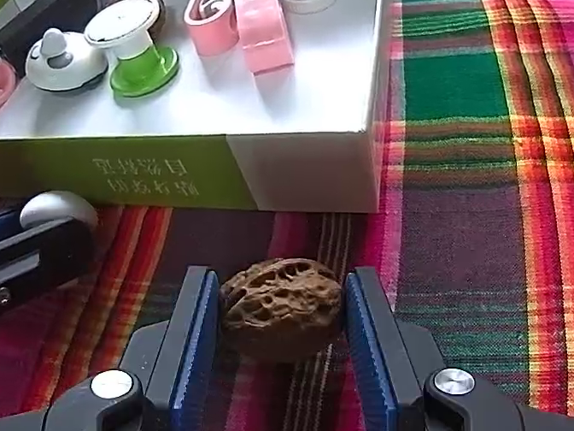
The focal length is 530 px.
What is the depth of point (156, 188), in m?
0.167
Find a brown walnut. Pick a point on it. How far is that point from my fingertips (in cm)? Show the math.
Where the fingertips would meet: at (279, 296), depth ≈ 12.9 cm
Brown walnut: at (282, 320), depth ≈ 11.2 cm
Ahead = object depth − fingertip depth = 11.2 − 12.9 = -1.7 cm
Right of the fingertips ≈ 0.0 cm
Down from the fingertips ≈ 0.1 cm
Distance = √(ahead² + right² + down²) = √((-1.7)² + 0.0² + 0.1²) = 1.7 cm
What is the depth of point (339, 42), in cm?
21.3
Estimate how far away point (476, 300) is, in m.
0.129
